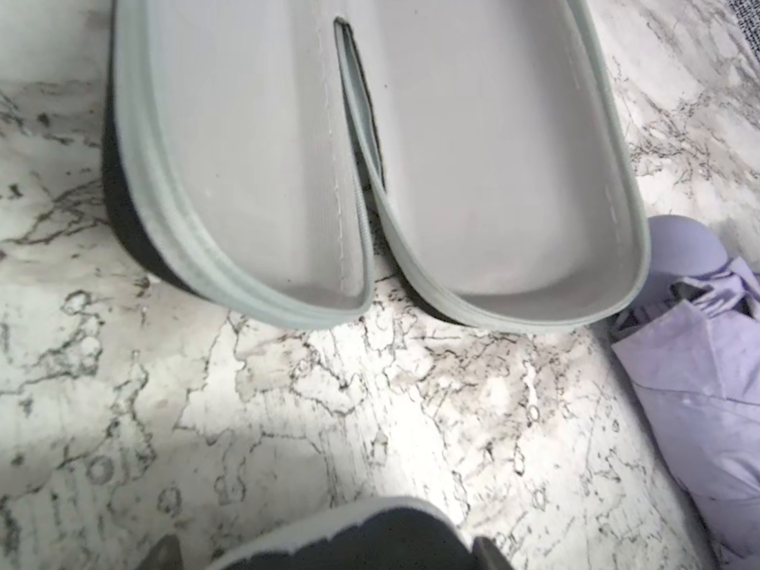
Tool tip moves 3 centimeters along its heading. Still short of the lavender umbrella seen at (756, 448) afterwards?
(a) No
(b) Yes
(b) Yes
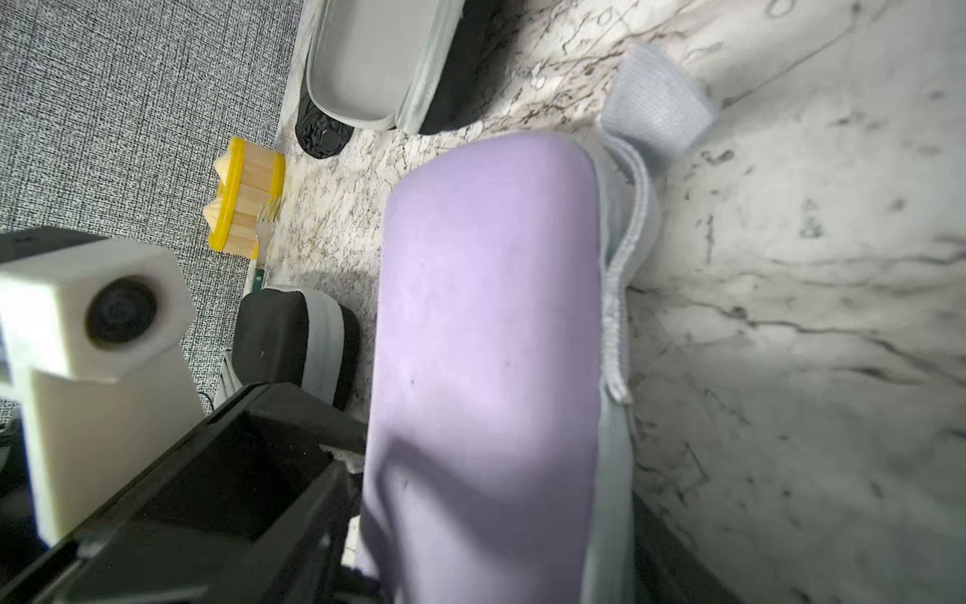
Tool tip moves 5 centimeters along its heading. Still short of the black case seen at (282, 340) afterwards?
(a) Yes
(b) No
(a) Yes
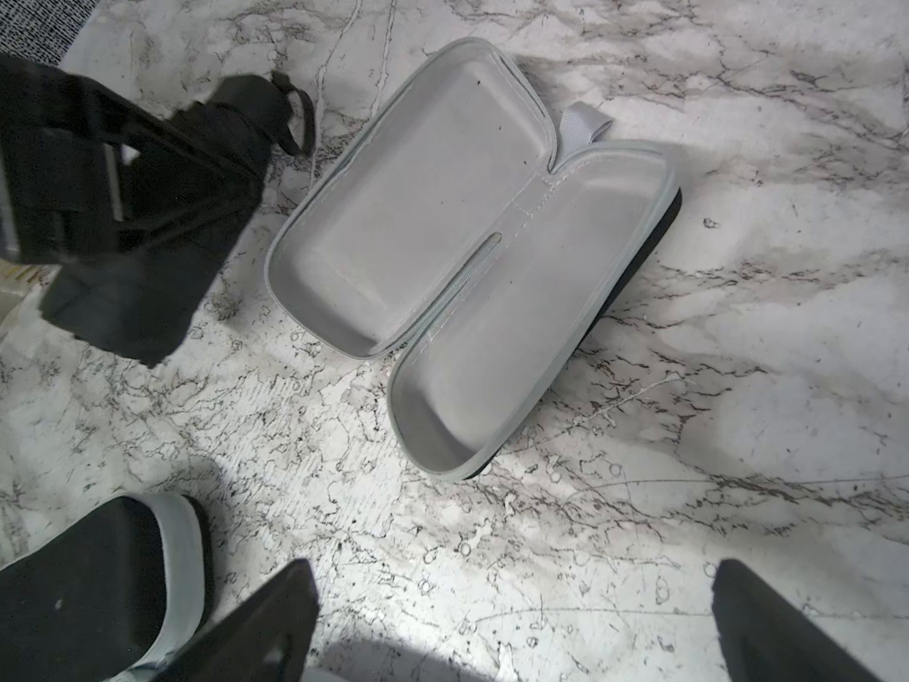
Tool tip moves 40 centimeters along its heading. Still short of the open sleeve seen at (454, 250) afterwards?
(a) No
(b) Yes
(a) No
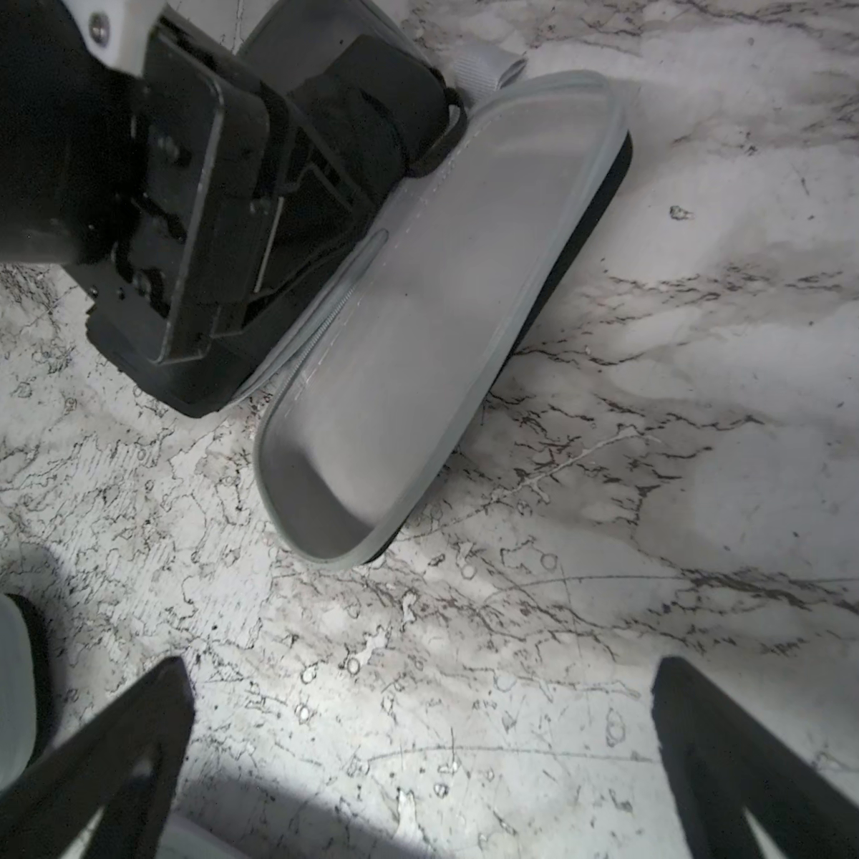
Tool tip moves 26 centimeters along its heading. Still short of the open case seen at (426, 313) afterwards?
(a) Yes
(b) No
(b) No
